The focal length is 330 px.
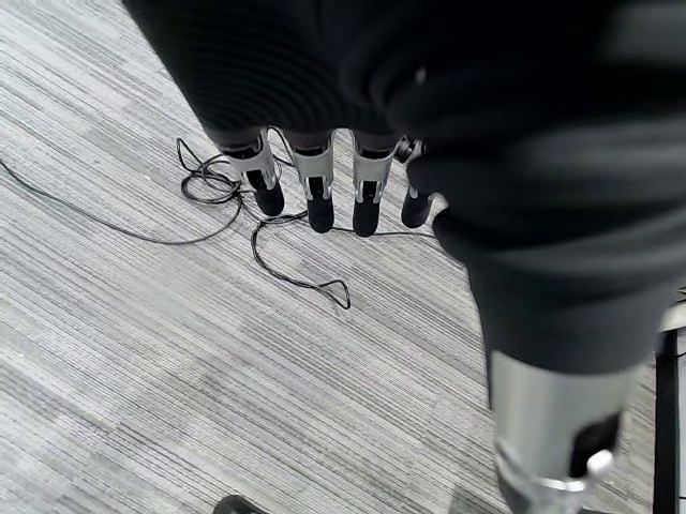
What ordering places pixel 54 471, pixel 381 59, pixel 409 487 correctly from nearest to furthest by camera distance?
pixel 381 59 → pixel 54 471 → pixel 409 487

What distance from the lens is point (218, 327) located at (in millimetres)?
576

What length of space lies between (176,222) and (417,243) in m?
0.51

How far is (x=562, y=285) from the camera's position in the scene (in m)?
0.06

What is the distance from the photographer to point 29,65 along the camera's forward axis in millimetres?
685

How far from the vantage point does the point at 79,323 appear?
51.5 centimetres

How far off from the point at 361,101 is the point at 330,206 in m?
0.10

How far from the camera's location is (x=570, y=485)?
0.290 ft

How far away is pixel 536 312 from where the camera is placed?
6.9 centimetres

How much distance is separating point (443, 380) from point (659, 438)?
0.56 meters

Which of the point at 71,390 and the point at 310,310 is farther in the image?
the point at 310,310

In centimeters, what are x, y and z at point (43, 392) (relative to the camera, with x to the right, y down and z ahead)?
(-42.5, 15.9, 46.5)

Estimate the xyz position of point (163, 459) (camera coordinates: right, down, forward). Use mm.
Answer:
(-264, 259, 479)

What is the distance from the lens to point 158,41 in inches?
2.85

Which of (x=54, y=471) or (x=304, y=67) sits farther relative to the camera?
(x=54, y=471)

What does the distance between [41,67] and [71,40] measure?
0.10 m

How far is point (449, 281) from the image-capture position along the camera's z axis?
2.543ft

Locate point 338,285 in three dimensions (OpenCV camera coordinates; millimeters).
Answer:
(-23, 15, 686)

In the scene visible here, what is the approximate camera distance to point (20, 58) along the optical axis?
2.251 feet

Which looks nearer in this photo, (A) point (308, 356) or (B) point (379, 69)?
(B) point (379, 69)

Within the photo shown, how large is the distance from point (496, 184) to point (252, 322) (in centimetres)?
58.4

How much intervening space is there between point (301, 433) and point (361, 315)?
0.24 m

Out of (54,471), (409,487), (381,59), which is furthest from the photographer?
(409,487)
